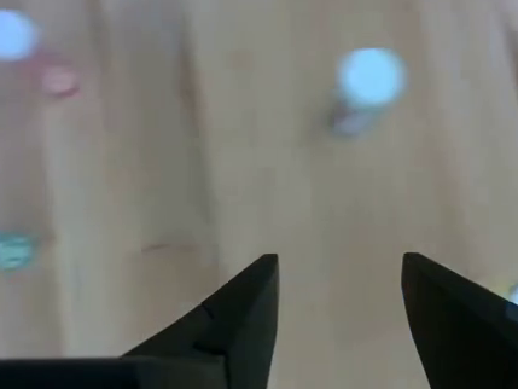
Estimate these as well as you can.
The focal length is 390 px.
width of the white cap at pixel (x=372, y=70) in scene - 1 in
